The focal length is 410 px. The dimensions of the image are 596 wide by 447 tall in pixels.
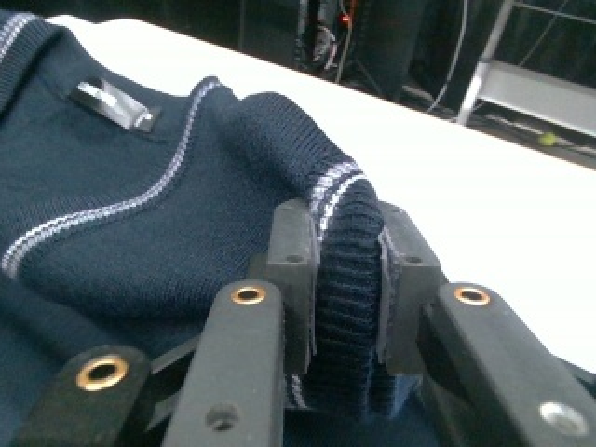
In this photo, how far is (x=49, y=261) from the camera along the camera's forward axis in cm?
14.6

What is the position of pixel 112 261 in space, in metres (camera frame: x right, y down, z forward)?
(-0.068, 0.014, 0.150)

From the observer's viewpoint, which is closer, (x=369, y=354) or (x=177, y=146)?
(x=369, y=354)

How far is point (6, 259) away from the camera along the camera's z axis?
15.0cm

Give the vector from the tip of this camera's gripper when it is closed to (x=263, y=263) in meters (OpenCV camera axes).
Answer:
(-0.018, 0.002, -0.025)

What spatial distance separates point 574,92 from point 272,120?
5.393 ft

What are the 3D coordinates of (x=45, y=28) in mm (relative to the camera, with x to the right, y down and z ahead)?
(-138, -107, 222)

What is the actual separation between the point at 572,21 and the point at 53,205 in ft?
5.580

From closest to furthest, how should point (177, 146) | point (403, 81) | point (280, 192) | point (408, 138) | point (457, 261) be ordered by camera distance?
point (280, 192) → point (177, 146) → point (457, 261) → point (408, 138) → point (403, 81)

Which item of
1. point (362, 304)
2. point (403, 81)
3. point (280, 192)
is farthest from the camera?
point (403, 81)

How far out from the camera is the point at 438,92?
1683 mm

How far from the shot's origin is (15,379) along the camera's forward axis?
7.01 inches

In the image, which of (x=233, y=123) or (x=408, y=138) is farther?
(x=408, y=138)

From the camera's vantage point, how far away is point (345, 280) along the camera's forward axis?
94mm

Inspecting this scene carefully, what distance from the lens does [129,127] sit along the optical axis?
0.671 ft

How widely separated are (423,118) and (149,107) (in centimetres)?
33.4

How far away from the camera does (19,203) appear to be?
0.561 feet

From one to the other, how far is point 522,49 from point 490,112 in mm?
344

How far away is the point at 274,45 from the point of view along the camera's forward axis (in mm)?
1622

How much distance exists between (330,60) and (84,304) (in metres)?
1.953

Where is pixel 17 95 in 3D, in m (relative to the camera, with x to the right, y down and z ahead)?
(-0.149, -0.068, 0.216)

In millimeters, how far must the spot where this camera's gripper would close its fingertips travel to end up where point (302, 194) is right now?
19

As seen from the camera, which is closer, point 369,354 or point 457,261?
point 369,354

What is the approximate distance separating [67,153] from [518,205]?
1.024 ft

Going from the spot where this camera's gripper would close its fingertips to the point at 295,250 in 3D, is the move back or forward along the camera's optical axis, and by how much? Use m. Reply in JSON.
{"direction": "back", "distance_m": 0.028}

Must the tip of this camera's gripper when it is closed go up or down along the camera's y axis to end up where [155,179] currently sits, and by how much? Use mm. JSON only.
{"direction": "up", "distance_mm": 26}

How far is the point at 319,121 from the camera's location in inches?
15.54
